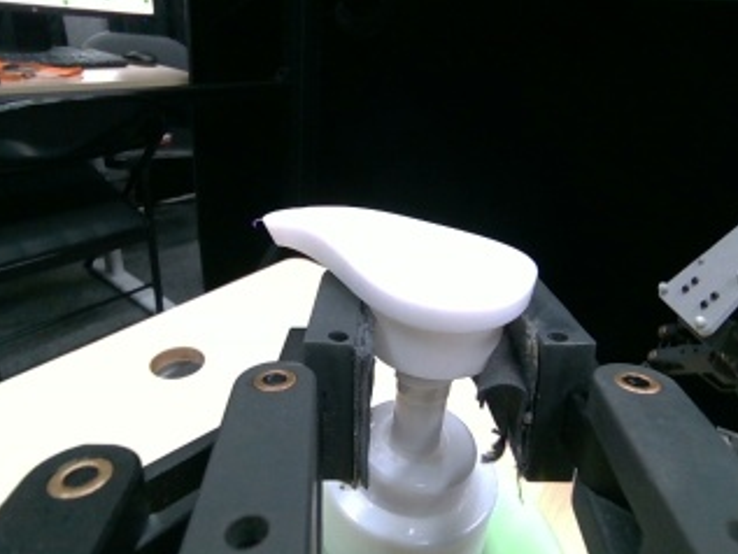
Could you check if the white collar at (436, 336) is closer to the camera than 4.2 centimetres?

no

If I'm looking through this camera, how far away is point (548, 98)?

105.9 centimetres

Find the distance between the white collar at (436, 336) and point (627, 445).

3.4 centimetres

